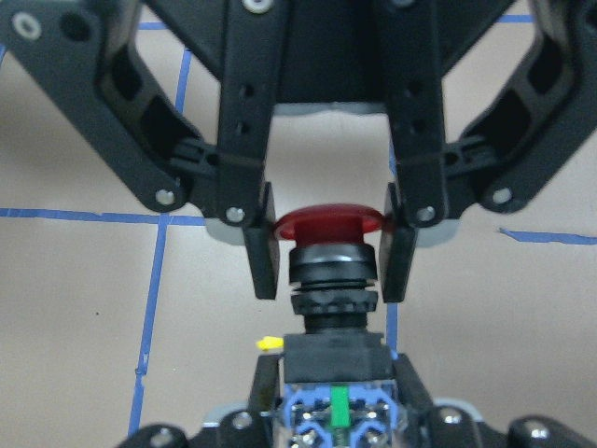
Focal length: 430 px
### What's the depth of the point at x=336, y=411 in this frame? (in millimetres) Leave out the unit.
122

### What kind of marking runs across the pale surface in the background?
Blue lines forming a grid

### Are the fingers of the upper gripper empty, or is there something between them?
Something is between them

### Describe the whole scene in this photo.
A black robotic gripper reaches down from the top of the view, with a red, round-topped object between its fingers. Below it is a dark stacked piece and another set of black mechanical parts, with a patterned blue and white area that has a green strip in the middle. Behind everything is a pale surface marked with blue lines, with a small bit of yellow visible.

### How far away does point x=340, y=310 sit from the point where this was shot? (in millimetres) Leave out the unit.
136

### Tell me how far into the scene the red cap at x=332, y=222 sits, measured from the camera. (in millimetres) Leave out the unit.
146

